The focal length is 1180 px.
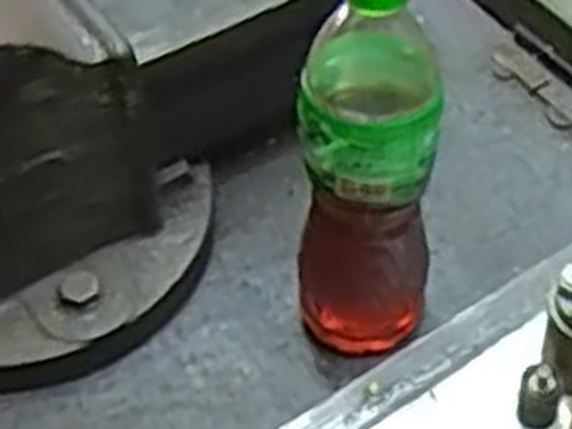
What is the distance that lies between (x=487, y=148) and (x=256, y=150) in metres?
0.173

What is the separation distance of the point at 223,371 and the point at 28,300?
5.00 inches

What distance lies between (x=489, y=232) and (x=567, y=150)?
9.9 cm

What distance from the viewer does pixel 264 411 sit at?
0.730 meters

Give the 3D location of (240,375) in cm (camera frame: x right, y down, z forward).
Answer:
(-2.8, 10.0, 74.7)

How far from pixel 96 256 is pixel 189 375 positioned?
95mm

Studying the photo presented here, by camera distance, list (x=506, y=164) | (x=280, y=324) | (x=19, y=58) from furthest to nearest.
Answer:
(x=506, y=164), (x=280, y=324), (x=19, y=58)

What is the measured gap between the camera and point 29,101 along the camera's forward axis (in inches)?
25.01

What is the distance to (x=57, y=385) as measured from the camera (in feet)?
2.427

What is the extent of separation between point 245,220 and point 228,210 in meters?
0.017

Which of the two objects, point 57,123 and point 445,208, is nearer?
point 57,123

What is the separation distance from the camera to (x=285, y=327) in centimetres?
76.5

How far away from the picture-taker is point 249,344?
75.9 cm

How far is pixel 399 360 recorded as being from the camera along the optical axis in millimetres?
718

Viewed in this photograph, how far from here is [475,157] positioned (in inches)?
34.27

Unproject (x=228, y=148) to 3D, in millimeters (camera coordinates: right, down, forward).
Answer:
(-40, -46, 831)

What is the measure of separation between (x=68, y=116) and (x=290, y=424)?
0.710ft

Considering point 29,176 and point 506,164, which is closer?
point 29,176

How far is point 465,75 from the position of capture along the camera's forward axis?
36.64 inches

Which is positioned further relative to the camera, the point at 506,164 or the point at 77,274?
the point at 506,164

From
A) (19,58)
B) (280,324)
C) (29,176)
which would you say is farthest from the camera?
(280,324)

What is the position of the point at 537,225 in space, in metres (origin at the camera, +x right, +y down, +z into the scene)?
(0.175, 0.008, 0.818)

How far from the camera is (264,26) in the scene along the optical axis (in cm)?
74.4
